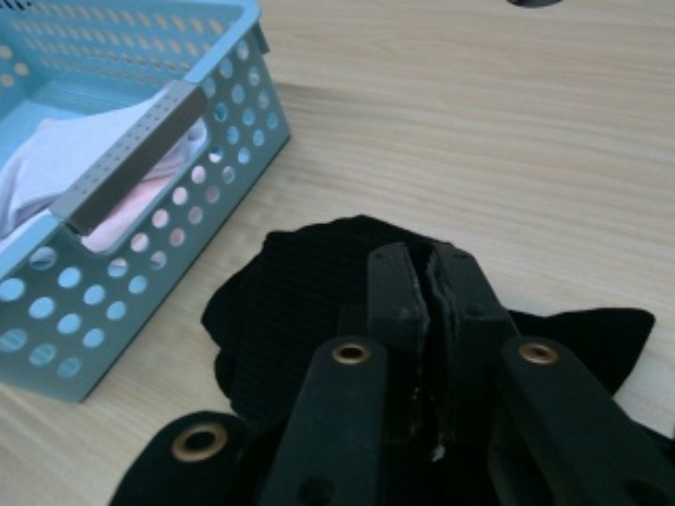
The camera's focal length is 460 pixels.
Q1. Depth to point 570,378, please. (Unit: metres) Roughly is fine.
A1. 0.06 metres

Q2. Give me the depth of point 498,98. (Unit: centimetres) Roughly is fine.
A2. 27 centimetres

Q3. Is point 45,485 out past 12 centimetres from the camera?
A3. yes

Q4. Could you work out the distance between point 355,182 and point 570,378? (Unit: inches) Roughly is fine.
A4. 8 inches

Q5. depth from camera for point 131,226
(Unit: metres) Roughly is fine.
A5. 0.22 metres

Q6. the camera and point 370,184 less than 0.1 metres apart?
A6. no

